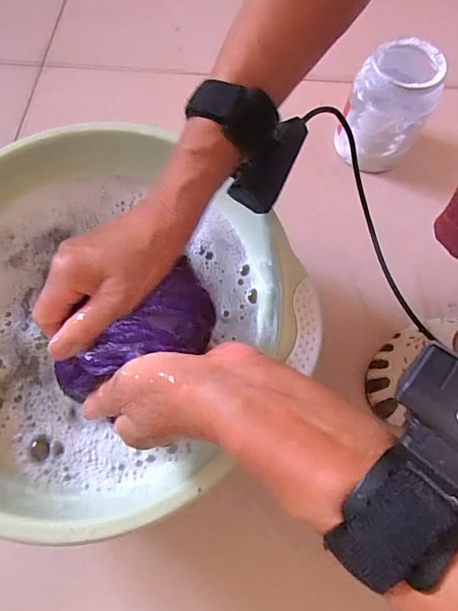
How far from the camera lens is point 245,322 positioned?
0.38m

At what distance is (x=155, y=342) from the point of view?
259 mm

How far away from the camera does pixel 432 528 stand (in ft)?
0.57

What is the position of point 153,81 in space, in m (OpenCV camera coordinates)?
(-0.104, -0.307, 0.576)

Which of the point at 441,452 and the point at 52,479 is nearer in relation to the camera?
the point at 441,452

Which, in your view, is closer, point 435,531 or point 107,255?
point 435,531

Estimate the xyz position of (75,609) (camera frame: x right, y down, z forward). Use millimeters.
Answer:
(-123, 238, 382)

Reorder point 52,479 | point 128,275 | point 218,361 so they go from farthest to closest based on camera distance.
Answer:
point 52,479 → point 128,275 → point 218,361

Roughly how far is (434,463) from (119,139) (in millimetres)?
329

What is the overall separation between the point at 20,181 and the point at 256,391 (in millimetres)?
297

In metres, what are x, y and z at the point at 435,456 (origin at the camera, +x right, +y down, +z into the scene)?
(0.084, 0.061, 0.201)

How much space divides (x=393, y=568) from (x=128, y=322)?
169 millimetres

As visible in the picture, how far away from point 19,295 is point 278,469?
0.28 meters

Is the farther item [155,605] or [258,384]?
[155,605]

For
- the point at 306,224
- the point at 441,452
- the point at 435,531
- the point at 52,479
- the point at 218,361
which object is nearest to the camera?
the point at 435,531

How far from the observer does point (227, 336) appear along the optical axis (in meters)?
0.38

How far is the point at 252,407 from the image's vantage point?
215 mm

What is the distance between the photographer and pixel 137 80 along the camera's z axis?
57.4cm

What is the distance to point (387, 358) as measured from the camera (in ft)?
1.39

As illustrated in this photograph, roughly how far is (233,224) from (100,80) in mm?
345

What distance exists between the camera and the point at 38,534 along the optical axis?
274 mm

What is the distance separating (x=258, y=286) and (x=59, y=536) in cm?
22.6

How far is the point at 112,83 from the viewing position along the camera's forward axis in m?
0.58
